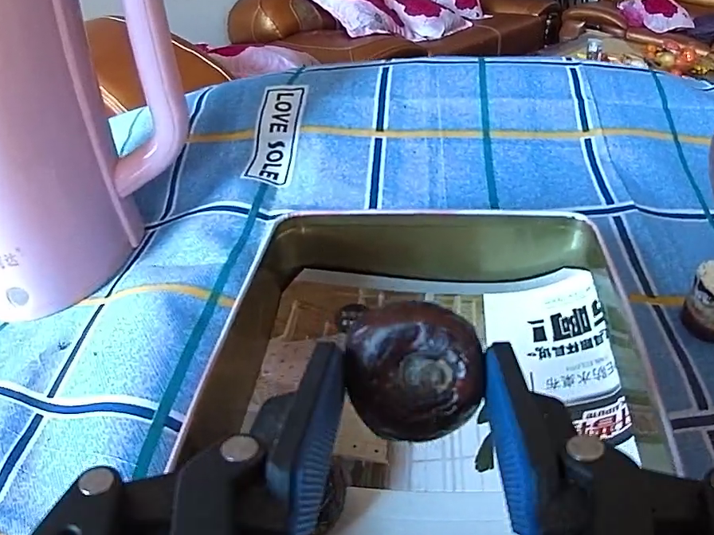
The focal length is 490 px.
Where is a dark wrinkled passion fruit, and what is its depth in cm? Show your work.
Pixel: (415, 358)
Edges: (414, 302), (414, 440)
Apparent span = 440 - 302 = 138 px
Physical span ≈ 3.5 cm
Depth = focal length * physical span / apparent span = 490 * 3.5 / 138 = 12.4 cm
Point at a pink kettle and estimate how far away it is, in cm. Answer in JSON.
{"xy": [29, 182], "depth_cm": 20.9}
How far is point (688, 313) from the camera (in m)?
0.215
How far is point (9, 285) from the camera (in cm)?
21.5
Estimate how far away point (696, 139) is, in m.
0.345
